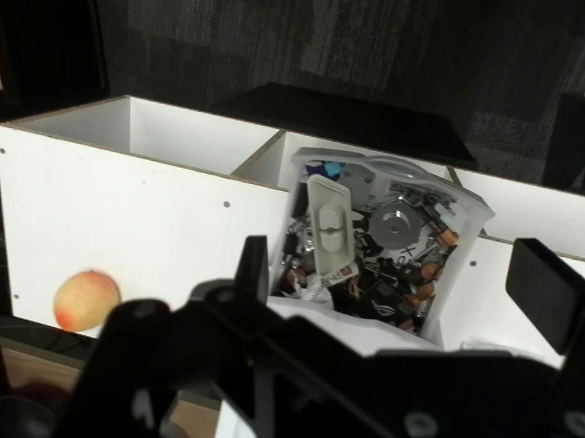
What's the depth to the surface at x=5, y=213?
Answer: About 619 mm.
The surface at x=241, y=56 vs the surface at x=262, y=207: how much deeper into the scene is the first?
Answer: About 725 mm.
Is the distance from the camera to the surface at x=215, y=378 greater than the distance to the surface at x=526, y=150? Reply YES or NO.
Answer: NO.
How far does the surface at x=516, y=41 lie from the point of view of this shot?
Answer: About 1103 mm.
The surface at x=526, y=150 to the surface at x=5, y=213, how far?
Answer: About 1188 mm.
